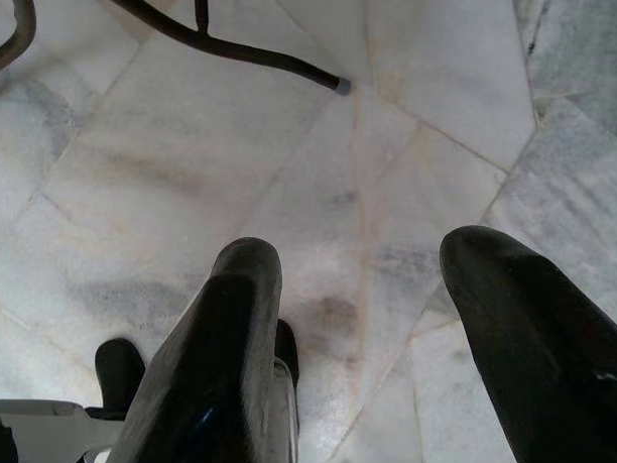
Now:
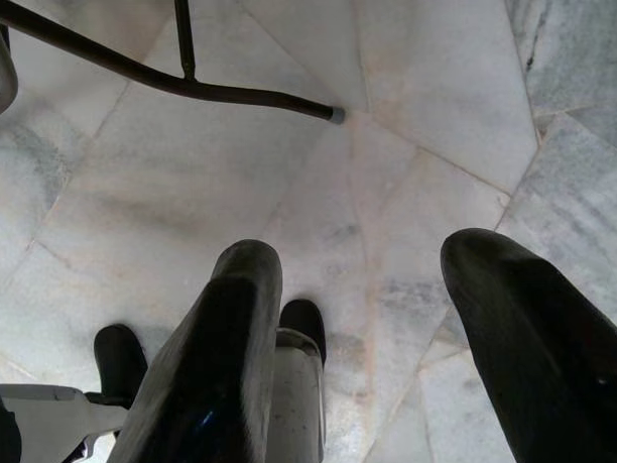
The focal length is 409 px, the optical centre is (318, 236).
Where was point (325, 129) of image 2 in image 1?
[330, 99]
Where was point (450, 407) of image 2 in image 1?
[439, 376]
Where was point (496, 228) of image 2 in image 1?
[492, 203]
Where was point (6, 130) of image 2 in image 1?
[19, 83]
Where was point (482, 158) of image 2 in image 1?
[481, 136]
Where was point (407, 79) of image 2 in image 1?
[412, 56]
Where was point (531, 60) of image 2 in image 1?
[533, 44]
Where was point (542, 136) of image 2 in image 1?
[541, 118]
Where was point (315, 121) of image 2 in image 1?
[320, 91]
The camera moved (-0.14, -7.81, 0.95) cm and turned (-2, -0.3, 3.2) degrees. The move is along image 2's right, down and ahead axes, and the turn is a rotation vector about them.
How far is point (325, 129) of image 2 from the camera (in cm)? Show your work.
In image 1: (330, 99)
Lens distortion: small
Corrected for the turn = (330, 99) rotated by (2, 0.3, -3.2) degrees = (324, 82)
Disparity in y = 82 - 129 = -47 px
Pixels from centre = 82 - 236 = -154 px
Depth = (focal length * move down - pixels from centre * move ahead) / disparity = (409 * (-7.81) - (-154) * 0.95) / (-47) = (-3194.29 - (-146.3)) / (-47) = -3047.99 / (-47) = 64.9 cm
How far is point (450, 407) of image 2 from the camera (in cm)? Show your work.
In image 1: (439, 376)
Lens distortion: small
Corrected for the turn = (439, 376) rotated by (2, 0.3, -3.2) degrees = (447, 354)
Disparity in y = 354 - 407 = -53 px
Pixels from centre = 354 - 236 = 118 px
Depth = (focal length * move down - pixels from centre * move ahead) / disparity = (409 * (-7.81) - 118 * 0.95) / (-53) = (-3194.29 - 112.1) / (-53) = -3306.39 / (-53) = 62.4 cm
